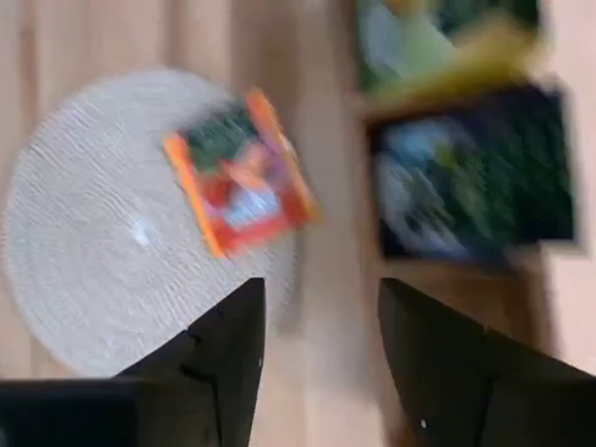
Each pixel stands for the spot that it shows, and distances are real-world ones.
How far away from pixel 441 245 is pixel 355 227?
0.065 m

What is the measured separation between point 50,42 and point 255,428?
281mm

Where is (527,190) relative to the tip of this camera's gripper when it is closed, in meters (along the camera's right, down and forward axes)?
(0.083, -0.032, 0.051)

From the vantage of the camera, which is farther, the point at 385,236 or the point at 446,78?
the point at 385,236

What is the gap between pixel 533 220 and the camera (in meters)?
0.160

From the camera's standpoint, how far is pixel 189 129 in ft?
0.776

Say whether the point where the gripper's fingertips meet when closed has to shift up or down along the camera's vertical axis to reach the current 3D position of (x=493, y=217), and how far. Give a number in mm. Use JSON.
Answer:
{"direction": "up", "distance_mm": 21}

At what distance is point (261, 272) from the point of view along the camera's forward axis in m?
0.236

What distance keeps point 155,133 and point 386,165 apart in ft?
0.469

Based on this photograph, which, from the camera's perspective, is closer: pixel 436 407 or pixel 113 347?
pixel 436 407

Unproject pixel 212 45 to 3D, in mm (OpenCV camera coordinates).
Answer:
(-53, -110, 246)

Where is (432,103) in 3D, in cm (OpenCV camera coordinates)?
(6.0, -5.4, 18.1)

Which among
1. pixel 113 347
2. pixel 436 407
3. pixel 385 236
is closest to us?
pixel 436 407

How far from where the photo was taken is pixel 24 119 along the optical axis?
0.263 meters

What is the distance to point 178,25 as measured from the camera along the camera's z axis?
250 mm

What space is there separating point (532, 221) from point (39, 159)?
0.282 metres

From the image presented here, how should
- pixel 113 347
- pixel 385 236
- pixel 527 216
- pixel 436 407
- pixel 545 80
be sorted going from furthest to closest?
pixel 113 347 → pixel 545 80 → pixel 385 236 → pixel 527 216 → pixel 436 407

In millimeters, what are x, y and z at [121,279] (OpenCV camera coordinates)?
(-110, 35, 247)

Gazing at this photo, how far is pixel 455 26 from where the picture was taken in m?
0.166

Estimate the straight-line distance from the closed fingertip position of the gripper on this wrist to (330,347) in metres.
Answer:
0.136

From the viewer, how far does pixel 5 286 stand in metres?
0.263

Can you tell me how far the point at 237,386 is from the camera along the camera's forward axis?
7.2 cm

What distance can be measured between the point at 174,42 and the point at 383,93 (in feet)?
0.465

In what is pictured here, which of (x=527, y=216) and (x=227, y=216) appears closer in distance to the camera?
(x=527, y=216)

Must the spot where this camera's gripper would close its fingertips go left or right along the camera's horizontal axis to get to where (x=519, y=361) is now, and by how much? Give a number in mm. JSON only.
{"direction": "right", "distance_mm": 26}

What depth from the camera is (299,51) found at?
239 mm

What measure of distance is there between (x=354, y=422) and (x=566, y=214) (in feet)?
0.515
